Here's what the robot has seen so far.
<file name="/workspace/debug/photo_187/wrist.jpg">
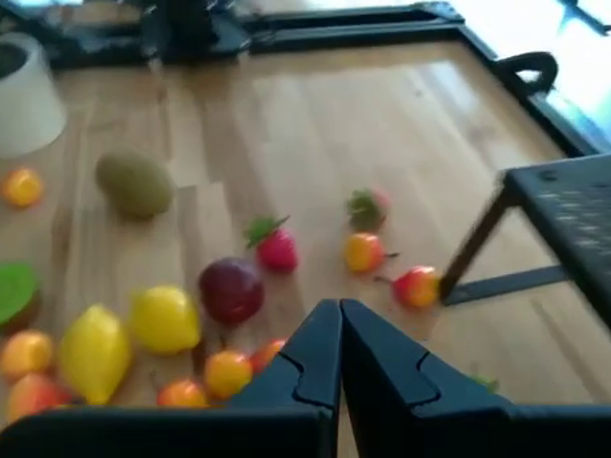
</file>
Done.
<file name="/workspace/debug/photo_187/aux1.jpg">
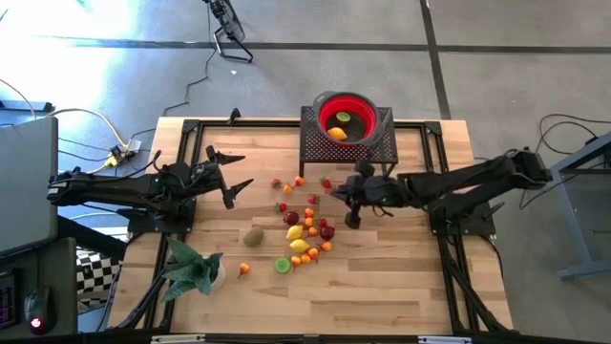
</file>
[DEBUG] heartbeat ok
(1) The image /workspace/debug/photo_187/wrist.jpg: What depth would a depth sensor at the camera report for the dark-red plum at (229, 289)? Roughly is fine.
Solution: About 0.29 metres
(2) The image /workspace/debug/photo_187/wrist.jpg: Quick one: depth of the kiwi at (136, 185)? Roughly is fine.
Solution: About 0.35 metres
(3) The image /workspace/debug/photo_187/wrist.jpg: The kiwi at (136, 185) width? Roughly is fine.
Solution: About 0.05 metres
